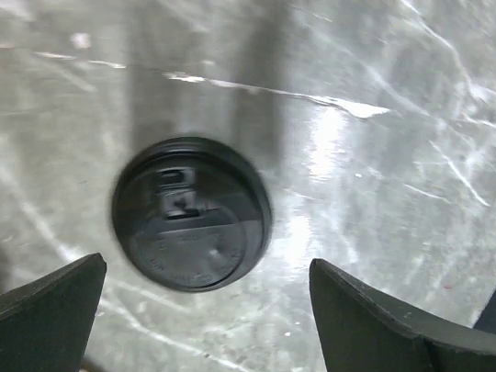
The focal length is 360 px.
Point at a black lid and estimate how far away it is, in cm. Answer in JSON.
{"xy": [193, 213], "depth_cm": 18.8}
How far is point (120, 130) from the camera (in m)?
0.188
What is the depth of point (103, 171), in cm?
19.8
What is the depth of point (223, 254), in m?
0.199
